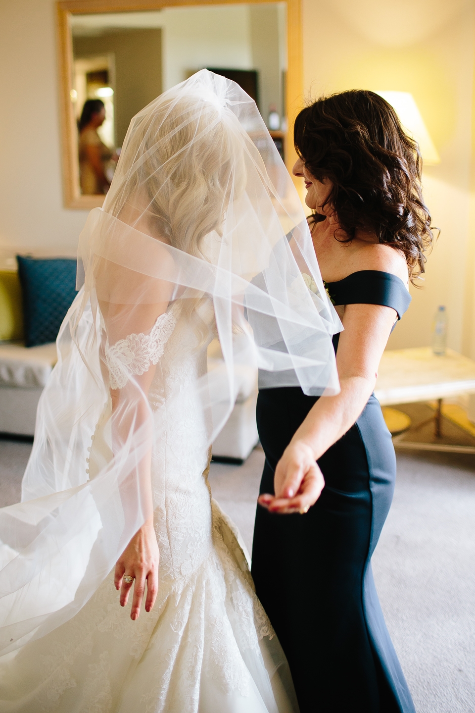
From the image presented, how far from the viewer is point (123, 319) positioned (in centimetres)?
94

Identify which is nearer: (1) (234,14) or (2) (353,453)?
(2) (353,453)

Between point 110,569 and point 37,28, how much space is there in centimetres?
368

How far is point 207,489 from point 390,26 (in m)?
3.22

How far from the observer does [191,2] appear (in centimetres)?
324

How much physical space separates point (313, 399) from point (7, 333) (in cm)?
251

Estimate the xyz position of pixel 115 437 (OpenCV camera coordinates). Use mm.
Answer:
(-227, 150, 987)

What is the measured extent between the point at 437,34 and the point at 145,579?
11.4 feet

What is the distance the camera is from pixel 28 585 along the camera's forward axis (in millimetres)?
1079

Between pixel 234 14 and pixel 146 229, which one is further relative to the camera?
pixel 234 14

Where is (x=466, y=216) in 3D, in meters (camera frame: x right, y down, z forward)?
(1.47, -0.89, 3.41)

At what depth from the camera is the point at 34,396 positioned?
2.84 metres

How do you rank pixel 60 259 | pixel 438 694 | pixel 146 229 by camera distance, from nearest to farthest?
pixel 146 229 → pixel 438 694 → pixel 60 259

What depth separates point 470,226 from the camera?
338cm

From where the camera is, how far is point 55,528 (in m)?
1.03

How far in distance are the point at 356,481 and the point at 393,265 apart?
0.43m

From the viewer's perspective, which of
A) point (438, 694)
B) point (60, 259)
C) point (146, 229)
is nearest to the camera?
point (146, 229)

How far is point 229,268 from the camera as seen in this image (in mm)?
966

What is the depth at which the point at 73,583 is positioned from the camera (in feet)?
4.02

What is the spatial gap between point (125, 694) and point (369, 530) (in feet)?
1.87

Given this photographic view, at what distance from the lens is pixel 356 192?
1029 mm

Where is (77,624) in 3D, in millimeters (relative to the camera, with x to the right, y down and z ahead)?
(-334, 559, 1114)

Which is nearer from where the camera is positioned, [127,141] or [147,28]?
[127,141]
